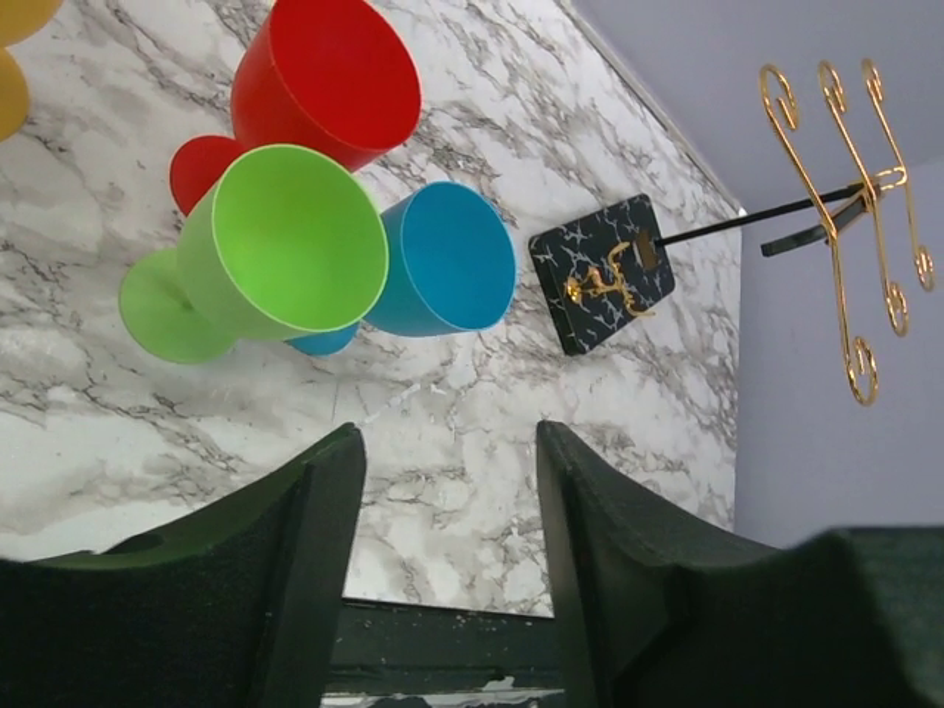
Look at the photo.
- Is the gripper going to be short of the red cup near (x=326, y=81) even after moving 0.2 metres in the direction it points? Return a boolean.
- true
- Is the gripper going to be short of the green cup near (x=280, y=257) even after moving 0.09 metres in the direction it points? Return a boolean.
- true
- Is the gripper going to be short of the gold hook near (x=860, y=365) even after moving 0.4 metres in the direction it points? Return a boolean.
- false
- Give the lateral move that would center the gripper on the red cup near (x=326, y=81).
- 0.074 metres left
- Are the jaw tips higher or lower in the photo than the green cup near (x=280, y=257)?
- lower
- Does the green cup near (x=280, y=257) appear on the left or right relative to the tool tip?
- left
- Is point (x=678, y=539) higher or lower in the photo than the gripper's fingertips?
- lower
